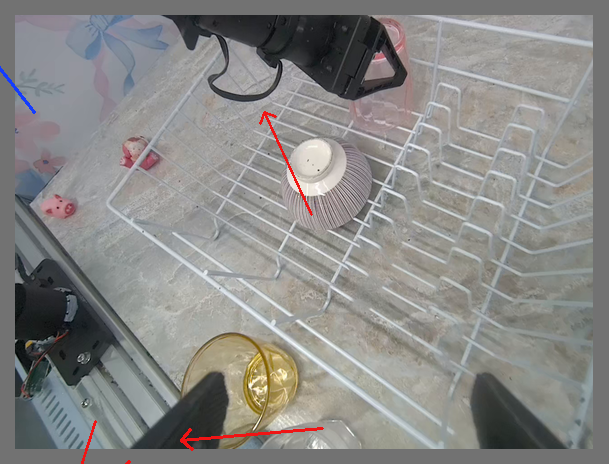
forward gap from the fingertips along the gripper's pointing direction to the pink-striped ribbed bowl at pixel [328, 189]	23.8 centimeters
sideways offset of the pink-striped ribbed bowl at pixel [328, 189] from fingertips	1.9 centimeters to the left
